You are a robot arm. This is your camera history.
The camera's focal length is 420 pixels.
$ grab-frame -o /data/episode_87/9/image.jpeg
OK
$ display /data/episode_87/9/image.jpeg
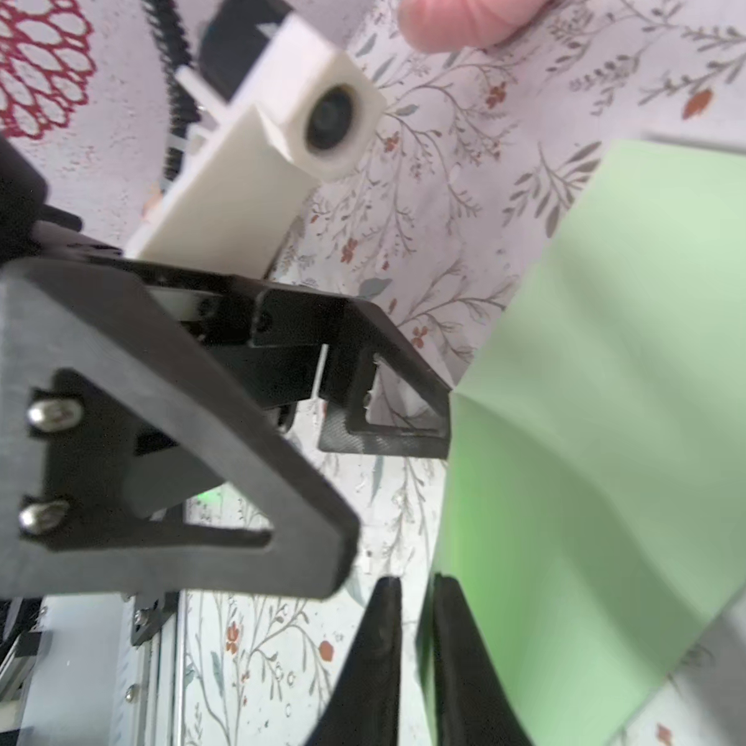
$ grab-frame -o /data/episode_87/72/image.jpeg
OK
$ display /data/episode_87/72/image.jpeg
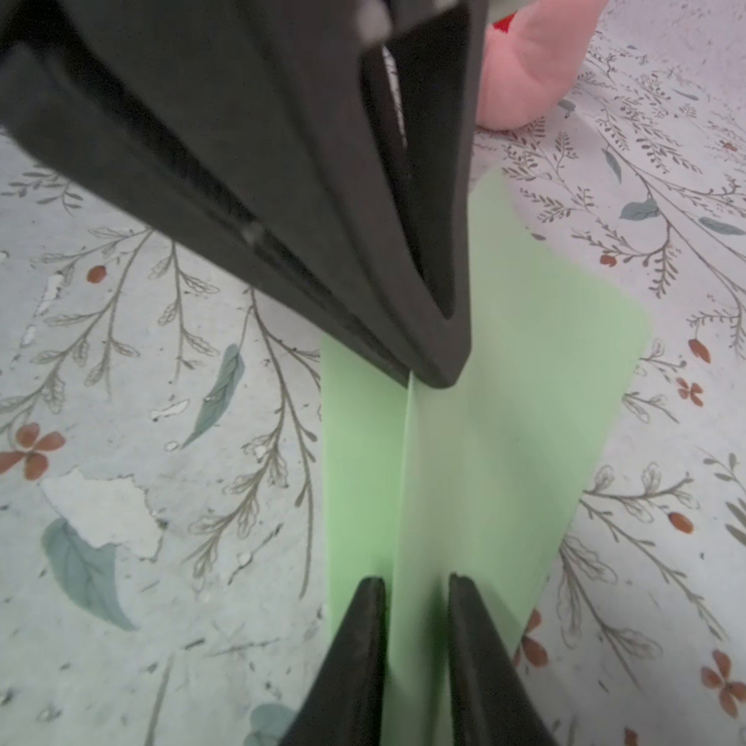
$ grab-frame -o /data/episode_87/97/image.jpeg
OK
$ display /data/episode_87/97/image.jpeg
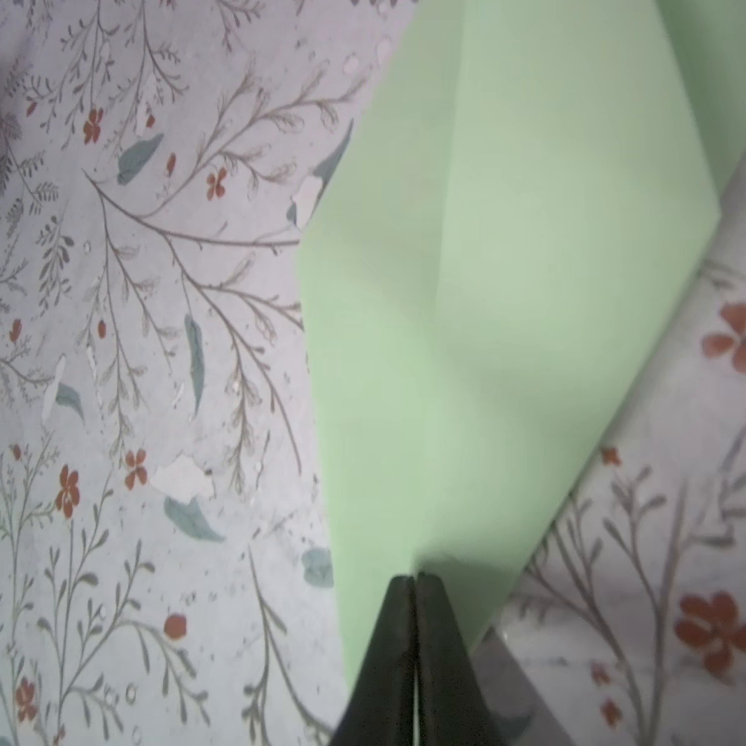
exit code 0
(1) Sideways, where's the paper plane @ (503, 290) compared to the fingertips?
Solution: 2.1 cm to the right.
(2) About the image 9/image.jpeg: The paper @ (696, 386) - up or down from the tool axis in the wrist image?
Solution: Up.
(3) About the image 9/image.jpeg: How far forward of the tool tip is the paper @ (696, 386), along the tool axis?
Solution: 3.8 cm.
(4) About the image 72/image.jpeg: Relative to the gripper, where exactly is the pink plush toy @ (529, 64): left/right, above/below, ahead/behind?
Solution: 6.3 cm to the right, 12.1 cm up, 20.6 cm forward.
